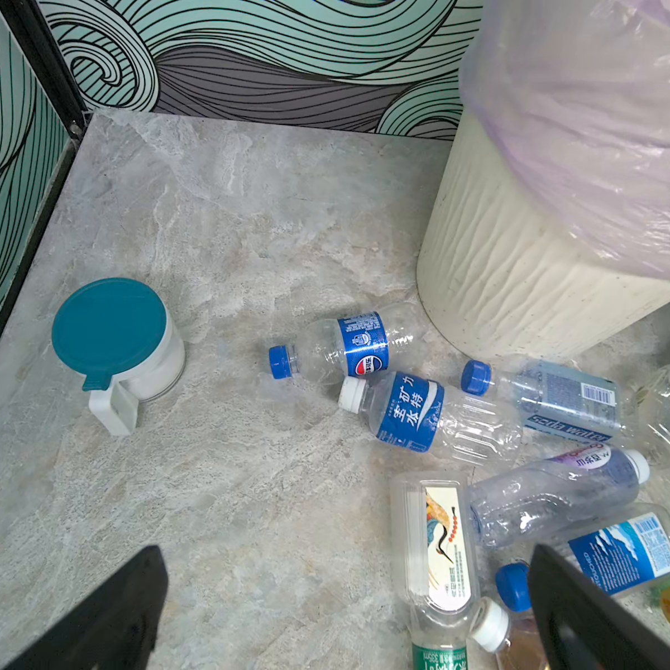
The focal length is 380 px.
Prompt: distance left right from fingers to the teal-lidded white cup at pixel (118, 348)?
(A) 18.1 centimeters left
(B) 18.1 centimeters right
Response: A

Prompt: Along the tool's pointing axis, how far past the tip is the teal-lidded white cup at pixel (118, 348)?
(A) 45.5 centimeters
(B) 21.0 centimeters
(C) 98.7 centimeters
Response: B

